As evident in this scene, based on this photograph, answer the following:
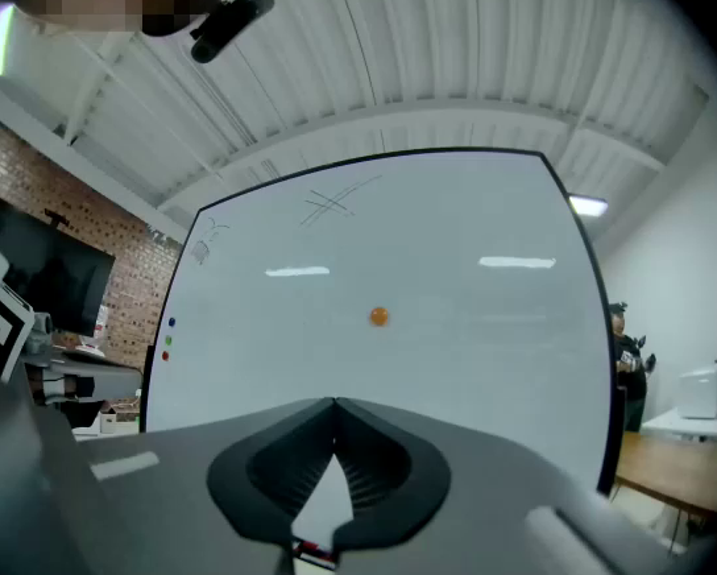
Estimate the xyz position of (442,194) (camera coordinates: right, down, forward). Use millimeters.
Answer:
(198, -217, 433)

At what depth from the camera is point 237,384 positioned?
34.5 cm

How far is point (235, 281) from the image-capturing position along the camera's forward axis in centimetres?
46.1

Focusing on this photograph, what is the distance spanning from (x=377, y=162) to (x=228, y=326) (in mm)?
595

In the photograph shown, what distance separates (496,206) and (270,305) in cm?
54.7

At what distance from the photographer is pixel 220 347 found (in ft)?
1.278

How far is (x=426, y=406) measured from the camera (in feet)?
0.899

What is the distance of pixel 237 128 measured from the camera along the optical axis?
172.7 centimetres

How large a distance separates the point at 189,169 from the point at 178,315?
3.020m

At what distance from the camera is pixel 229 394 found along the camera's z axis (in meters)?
0.338

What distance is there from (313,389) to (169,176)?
3.772 m

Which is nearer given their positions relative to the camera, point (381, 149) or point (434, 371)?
point (434, 371)

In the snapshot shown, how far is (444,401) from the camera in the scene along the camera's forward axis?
0.891 ft

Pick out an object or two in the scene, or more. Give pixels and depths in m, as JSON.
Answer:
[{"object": "small orange magnet", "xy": [378, 315], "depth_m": 0.350}]

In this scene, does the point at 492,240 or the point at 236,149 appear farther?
the point at 236,149

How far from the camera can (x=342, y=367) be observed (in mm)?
325

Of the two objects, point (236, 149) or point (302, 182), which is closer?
point (302, 182)

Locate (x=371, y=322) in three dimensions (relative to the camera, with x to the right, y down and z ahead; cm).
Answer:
(2.3, 6.1, 34.8)
